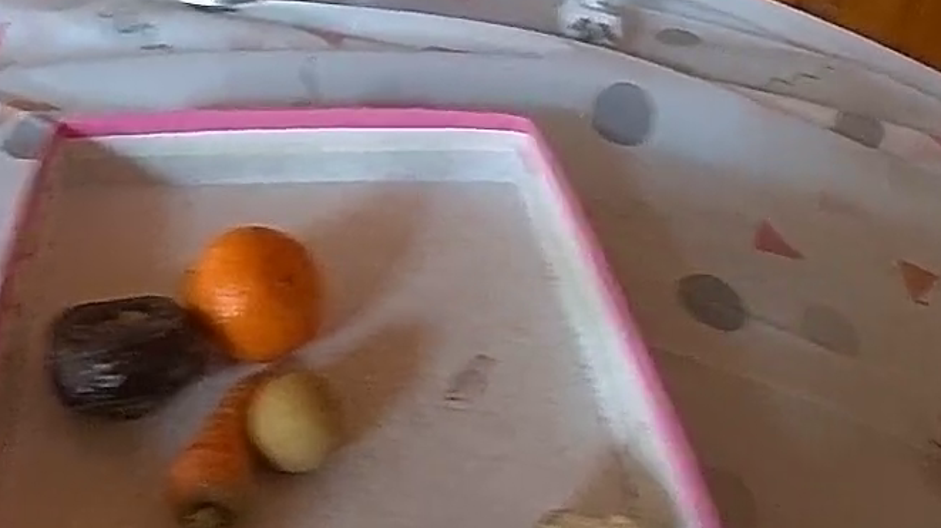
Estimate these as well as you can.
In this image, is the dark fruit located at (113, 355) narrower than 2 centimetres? no
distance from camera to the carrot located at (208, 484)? 21.4 centimetres
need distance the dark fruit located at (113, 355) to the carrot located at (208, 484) 4.5 centimetres
